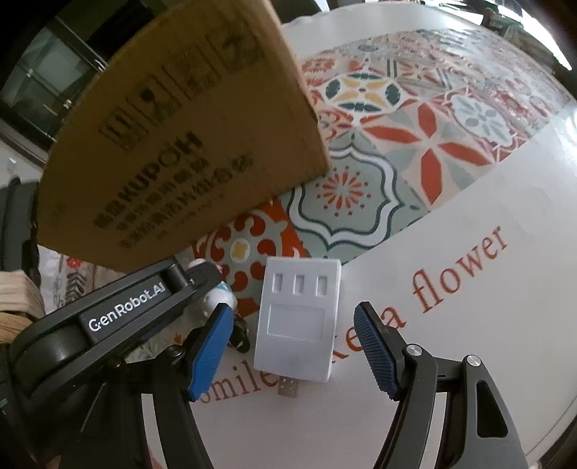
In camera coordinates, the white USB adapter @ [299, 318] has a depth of 12.6 cm.
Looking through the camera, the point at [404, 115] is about 16.0 cm away.
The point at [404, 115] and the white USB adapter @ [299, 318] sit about 19.5 cm from each other.
